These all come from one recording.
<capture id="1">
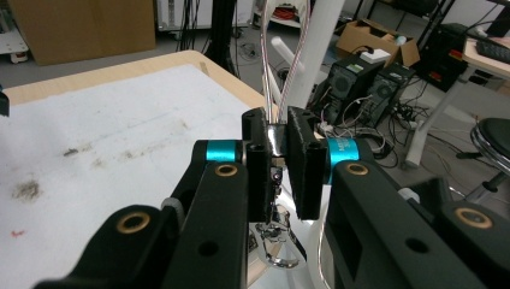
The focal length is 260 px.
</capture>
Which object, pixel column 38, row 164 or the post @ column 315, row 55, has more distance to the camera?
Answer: pixel column 38, row 164
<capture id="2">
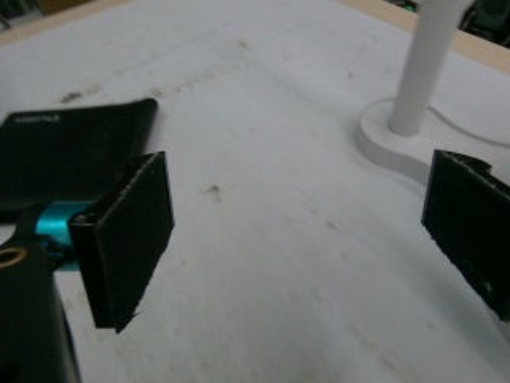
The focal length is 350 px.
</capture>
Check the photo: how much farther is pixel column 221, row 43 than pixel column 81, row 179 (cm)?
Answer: 12
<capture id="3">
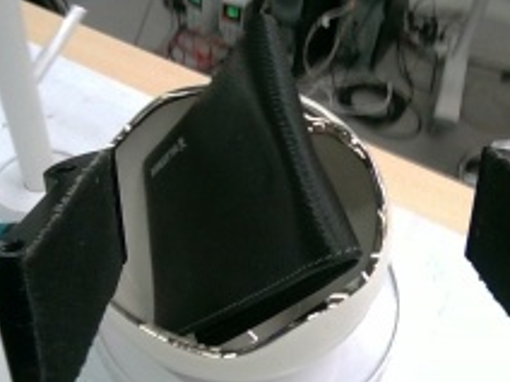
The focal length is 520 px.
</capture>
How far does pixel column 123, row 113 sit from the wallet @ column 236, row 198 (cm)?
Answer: 22
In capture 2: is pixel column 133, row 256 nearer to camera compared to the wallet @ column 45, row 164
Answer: yes
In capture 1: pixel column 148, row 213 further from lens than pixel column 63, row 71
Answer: no
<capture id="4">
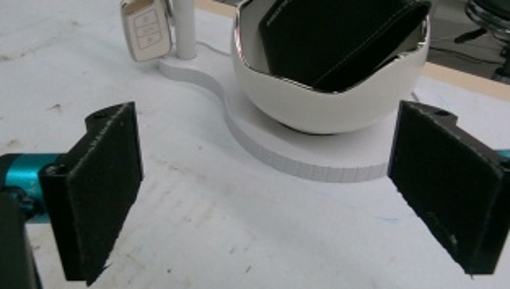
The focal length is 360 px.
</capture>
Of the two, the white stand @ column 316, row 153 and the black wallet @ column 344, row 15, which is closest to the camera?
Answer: black wallet
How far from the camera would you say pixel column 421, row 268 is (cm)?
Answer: 20
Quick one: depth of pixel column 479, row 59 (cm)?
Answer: 177
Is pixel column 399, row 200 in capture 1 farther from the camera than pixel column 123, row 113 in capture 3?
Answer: no
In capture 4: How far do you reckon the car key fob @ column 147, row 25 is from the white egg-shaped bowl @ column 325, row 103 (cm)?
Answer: 19
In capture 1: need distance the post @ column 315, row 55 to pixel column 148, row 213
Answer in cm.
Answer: 19
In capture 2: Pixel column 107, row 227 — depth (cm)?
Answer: 8
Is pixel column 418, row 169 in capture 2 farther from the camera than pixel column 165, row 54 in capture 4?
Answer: no
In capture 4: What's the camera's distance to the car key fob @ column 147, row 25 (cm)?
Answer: 31
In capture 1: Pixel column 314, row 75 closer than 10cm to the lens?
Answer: no
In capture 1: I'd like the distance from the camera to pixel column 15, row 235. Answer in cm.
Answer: 26
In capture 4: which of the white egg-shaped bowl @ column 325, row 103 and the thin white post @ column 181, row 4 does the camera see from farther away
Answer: thin white post
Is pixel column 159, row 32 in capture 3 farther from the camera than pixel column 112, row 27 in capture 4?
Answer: yes
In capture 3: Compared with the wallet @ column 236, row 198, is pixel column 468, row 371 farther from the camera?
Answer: yes
